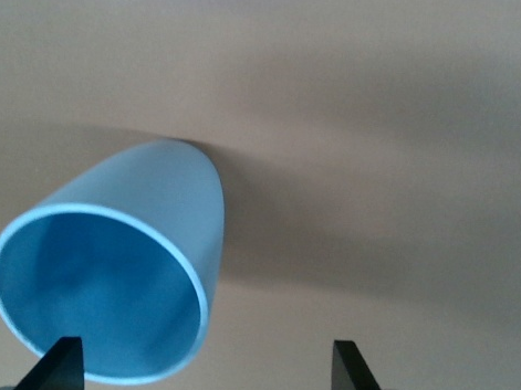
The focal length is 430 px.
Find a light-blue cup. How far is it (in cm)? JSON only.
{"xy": [110, 263], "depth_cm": 21.2}
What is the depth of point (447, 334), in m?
0.261
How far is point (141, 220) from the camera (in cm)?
13.0
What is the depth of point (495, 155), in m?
0.213
